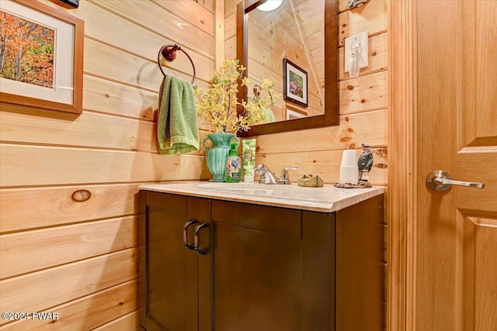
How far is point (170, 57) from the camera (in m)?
1.197
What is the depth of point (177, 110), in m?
1.099
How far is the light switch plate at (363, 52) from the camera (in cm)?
94.9
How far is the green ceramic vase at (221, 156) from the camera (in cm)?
124.8
